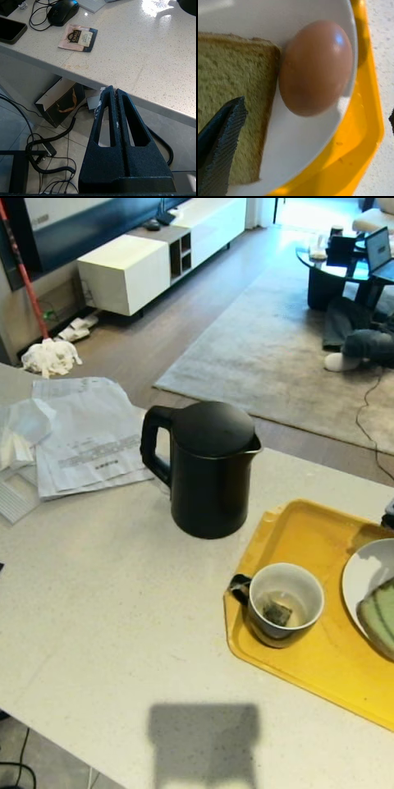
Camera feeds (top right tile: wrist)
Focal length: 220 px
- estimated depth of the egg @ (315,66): 11.8 centimeters
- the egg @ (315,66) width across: 4.2 centimeters
